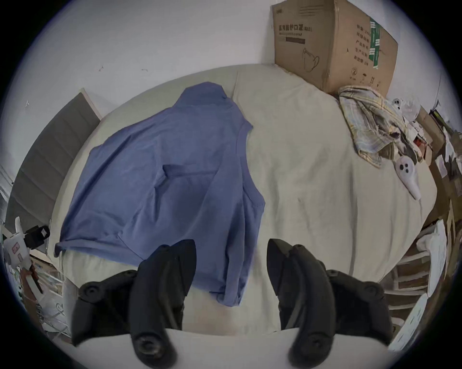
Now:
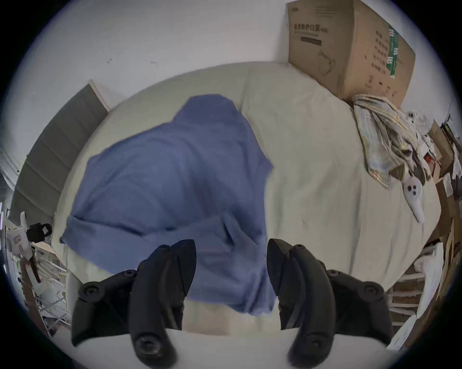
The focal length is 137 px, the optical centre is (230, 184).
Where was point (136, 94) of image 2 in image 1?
[128, 100]
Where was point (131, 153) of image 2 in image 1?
[125, 154]
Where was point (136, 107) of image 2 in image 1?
[128, 112]
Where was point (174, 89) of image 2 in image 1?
[165, 92]
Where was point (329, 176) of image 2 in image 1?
[320, 159]
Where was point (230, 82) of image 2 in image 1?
[219, 84]
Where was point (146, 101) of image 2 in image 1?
[138, 106]
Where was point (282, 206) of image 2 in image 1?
[277, 188]
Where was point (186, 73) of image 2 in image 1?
[176, 78]
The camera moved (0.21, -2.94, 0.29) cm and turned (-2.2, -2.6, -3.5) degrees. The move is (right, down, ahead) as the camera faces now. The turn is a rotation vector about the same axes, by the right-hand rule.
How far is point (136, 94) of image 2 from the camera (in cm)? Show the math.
Same point in image 1: (128, 100)
Lens distortion: too large to triangulate
Estimated depth ~ 72.0 cm
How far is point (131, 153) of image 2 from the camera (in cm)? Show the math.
Same point in image 1: (125, 154)
Lens distortion: too large to triangulate
Estimated depth ~ 32.2 cm
